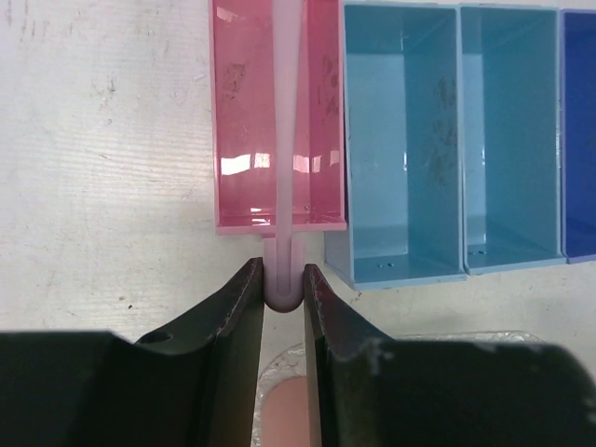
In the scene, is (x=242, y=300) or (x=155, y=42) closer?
(x=242, y=300)

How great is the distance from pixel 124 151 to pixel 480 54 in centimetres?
28.8

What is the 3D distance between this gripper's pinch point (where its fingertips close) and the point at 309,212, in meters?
0.127

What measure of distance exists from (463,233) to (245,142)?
0.516ft

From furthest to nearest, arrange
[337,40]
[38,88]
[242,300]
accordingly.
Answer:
[38,88] > [337,40] > [242,300]

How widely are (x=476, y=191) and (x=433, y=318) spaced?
11.4cm

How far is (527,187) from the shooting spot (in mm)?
267

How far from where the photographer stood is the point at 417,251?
282mm

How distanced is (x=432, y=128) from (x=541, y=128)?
0.076 meters

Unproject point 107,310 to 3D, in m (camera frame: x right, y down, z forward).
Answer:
(-0.134, 0.059, 0.259)

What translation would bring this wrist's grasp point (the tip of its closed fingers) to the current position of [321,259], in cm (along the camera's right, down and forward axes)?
(2.5, 0.8, 13.8)

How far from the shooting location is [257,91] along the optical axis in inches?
10.24

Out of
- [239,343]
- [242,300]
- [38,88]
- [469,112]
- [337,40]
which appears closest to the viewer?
[239,343]

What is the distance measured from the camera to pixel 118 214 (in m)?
0.255

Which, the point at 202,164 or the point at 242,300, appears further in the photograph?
the point at 202,164

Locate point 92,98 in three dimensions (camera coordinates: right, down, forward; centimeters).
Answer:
(-13.8, -8.8, 24.6)

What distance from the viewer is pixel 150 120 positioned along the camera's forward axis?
0.255 metres

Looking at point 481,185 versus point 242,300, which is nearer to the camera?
point 242,300

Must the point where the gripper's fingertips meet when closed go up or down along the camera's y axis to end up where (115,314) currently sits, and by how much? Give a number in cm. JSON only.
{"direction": "down", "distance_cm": 4.5}

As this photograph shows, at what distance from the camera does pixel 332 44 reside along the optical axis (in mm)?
214

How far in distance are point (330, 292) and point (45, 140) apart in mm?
236

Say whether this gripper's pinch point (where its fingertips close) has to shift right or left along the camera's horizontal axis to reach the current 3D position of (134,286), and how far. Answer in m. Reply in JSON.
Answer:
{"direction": "left", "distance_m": 0.111}

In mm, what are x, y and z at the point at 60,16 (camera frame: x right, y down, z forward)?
(-156, -139, 238)

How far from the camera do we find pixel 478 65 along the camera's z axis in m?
0.298

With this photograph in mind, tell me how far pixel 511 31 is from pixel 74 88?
307 millimetres

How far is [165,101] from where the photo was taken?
256mm

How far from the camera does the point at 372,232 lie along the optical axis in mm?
290
